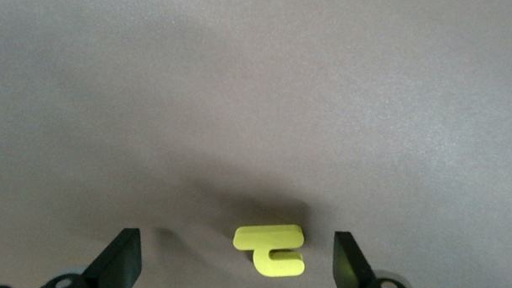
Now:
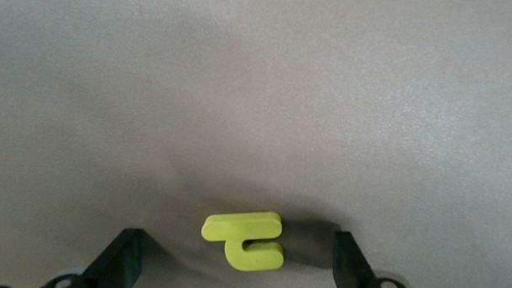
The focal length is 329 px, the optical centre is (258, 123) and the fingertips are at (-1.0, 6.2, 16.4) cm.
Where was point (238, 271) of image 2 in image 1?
[262, 276]
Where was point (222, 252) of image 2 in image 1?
[249, 259]
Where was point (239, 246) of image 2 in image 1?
[266, 255]
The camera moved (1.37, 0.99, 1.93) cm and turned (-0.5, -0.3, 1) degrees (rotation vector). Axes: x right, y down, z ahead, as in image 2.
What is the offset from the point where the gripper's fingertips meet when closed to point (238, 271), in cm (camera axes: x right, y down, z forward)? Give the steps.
In image 1: (262, 276)
Lens distortion: small
With the camera's turn undone = (262, 276) rotated by (0.5, 0.3, -1) degrees = (266, 272)
Shift in x = 266 − 238 = 28 px
Pixels from centre = 266 − 258 = 8 px
Depth = (focal length × move right − pixels from centre × move ahead) ÷ shift = (329 × 1.37 − 8 × 1.93) ÷ 28 = (450.73 − 15.44) ÷ 28 = 435.29 ÷ 28 = 15.5 cm
Right of the camera = (x − centre x) × depth ÷ focal length = (238 − 258) × 15.5 ÷ 329 = -0.9 cm
Down from the camera = (y − centre y) × depth ÷ focal length = (271 − 123) × 15.5 ÷ 329 = 7.0 cm
Offset = (right, down, depth) − fingertips = (-0.9, 7.0, 15.5) − (-1.0, 6.2, 16.4) = (0.1, 0.8, -0.9) cm
Would closing now pinch that exact spot? yes
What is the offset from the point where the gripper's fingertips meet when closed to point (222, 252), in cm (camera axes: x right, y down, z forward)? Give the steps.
In image 1: (249, 259)
Lens distortion: small
With the camera's turn undone = (249, 259) rotated by (0.5, 0.3, -1) degrees = (253, 256)
Shift in x = 253 − 222 = 31 px
Pixels from centre = 253 − 258 = -5 px
Depth = (focal length × move right − pixels from centre × move ahead) ÷ shift = (329 × 1.37 − (-5) × 1.93) ÷ 31 = (450.73 − (-9.65)) ÷ 31 = 460.38 ÷ 31 = 14.9 cm
Right of the camera = (x − centre x) × depth ÷ focal length = (222 − 258) × 14.9 ÷ 329 = -1.6 cm
Down from the camera = (y − centre y) × depth ÷ focal length = (252 − 123) × 14.9 ÷ 329 = 5.8 cm
Offset = (right, down, depth) − fingertips = (-1.6, 5.8, 14.9) − (-1.0, 6.2, 16.4) = (-0.6, -0.4, -1.5) cm
Would closing now pinch that exact spot? yes
